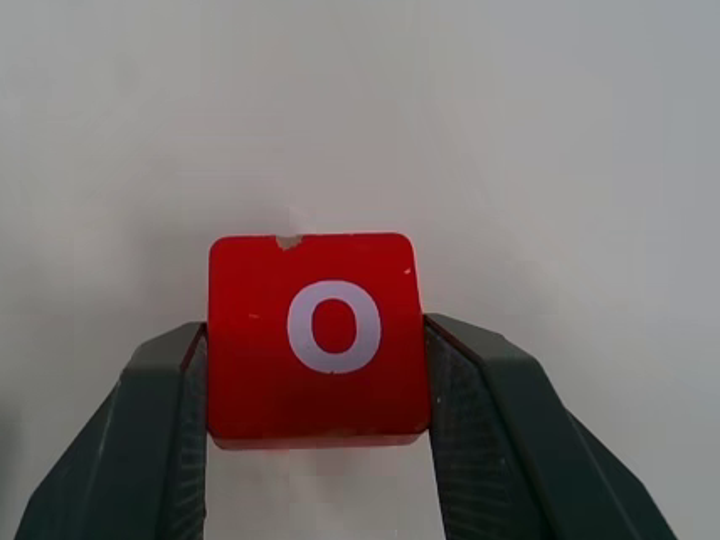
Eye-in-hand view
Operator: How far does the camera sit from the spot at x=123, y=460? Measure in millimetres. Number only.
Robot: 62
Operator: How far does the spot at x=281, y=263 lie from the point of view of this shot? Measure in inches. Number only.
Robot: 3.9
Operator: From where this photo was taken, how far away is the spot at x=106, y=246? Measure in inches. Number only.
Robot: 5.3
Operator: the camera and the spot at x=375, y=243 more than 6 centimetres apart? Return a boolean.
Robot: true
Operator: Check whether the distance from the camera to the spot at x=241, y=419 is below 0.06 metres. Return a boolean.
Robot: false
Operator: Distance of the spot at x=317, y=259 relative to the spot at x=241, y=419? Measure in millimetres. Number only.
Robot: 26
